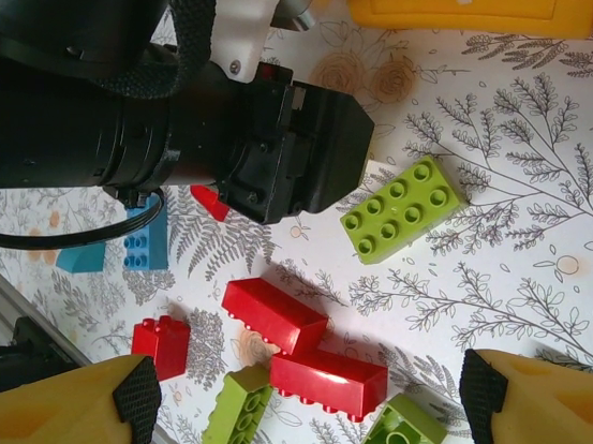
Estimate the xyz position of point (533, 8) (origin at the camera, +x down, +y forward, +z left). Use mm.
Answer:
(-93, 177, -103)

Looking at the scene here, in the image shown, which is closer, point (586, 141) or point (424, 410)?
point (586, 141)

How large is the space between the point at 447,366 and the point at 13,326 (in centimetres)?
53.6

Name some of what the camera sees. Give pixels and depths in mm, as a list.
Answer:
- green brick (403, 210): 224 mm

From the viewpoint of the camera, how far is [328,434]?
0.27 meters

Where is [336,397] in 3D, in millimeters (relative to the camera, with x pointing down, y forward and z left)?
(96, 231, -22)

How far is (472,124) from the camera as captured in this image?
0.22 metres

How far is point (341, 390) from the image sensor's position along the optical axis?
22.9cm

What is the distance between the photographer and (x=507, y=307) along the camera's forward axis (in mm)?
212

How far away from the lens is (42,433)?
0.203ft

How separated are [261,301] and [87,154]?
15.5 cm

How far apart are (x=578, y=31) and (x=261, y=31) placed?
134 mm

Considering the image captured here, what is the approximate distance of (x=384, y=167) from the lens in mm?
253

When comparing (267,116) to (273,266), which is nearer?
(267,116)

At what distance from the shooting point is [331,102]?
18.7 centimetres

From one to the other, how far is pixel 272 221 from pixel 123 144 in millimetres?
68

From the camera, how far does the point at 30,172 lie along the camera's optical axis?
0.13 meters

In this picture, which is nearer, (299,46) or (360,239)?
(360,239)
